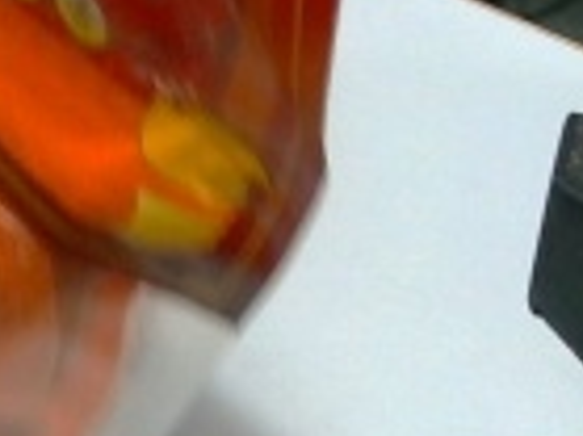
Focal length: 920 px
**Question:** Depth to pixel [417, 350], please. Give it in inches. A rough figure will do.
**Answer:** 14 in

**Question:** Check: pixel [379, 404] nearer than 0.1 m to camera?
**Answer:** no

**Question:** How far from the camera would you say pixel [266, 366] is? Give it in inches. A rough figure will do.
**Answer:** 13 in

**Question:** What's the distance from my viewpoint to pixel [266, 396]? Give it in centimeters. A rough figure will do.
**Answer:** 33 cm

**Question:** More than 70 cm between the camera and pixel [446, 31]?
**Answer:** no

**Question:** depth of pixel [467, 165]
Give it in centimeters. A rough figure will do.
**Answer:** 43 cm

